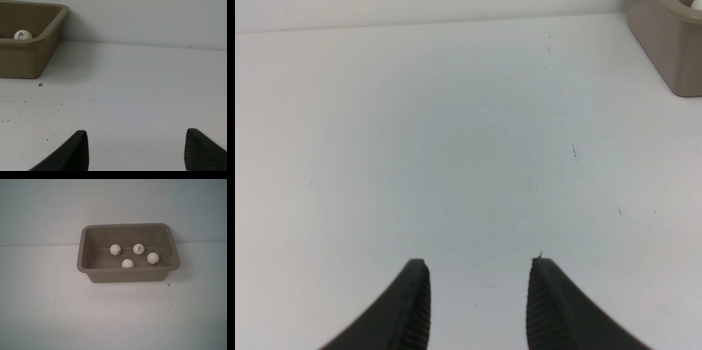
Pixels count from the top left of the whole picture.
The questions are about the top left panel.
Given the bin at (10, 59) and pixel (0, 128), return the one closer to the camera. -> Pixel (0, 128).
Work out which of pixel (42, 79) and pixel (11, 118) is closer to the camera. -> Pixel (11, 118).
So how much further back is pixel (68, 81) than pixel (34, 121), then? -> Approx. 9.0 centimeters.
the camera and pixel (220, 63) less than 100 centimeters apart? (Y/N) -> Y.
Compute the depth of pixel (172, 85) in camera coordinates. -> Approx. 42.7 centimeters.
Can you estimate how far pixel (34, 121) is from the bin at (10, 59)? -> Approx. 13.0 centimeters.
